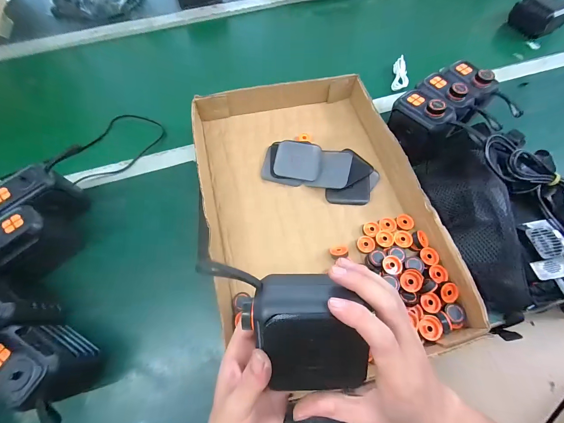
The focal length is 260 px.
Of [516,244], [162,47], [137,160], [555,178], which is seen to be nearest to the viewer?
[516,244]

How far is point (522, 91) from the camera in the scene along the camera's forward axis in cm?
54.1

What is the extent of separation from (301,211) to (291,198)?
1.14 inches

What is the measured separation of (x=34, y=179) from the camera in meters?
0.36

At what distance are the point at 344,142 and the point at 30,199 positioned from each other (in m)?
0.50

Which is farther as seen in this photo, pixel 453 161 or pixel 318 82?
pixel 318 82

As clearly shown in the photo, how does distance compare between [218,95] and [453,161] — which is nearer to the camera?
[453,161]

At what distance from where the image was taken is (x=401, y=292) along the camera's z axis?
338mm

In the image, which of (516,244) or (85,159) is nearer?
(516,244)

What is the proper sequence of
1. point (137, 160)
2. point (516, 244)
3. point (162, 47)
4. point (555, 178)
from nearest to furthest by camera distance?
1. point (516, 244)
2. point (555, 178)
3. point (137, 160)
4. point (162, 47)

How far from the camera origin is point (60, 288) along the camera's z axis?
0.35 meters

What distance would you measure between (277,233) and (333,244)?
0.296 ft

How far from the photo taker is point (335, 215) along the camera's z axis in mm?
418

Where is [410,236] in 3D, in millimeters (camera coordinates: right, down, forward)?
(189, 37, 377)

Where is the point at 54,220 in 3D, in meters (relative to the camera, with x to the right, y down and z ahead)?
(-0.331, 0.013, 0.374)

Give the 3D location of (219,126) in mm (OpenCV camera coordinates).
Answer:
(-119, -160, 485)

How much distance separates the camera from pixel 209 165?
1.462ft

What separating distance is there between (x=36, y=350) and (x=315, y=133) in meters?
0.50

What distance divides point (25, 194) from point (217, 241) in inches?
10.51

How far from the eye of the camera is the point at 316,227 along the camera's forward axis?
414 mm

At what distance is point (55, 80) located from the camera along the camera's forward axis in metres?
0.78

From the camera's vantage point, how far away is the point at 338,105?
0.52m

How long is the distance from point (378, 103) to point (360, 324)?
503 millimetres
